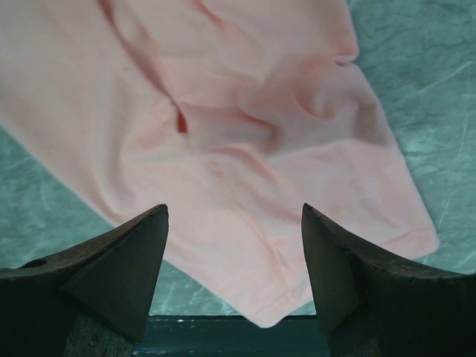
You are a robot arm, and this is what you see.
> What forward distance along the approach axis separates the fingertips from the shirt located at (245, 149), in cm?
Along the gripper's pointing direction, the shirt located at (245, 149) lies ahead of the fingertips by 6.6 centimetres.
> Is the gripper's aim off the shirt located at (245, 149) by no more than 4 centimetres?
Yes
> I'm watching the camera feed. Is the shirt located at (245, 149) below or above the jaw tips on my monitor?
The shirt located at (245, 149) appears above the jaw tips in the picture.
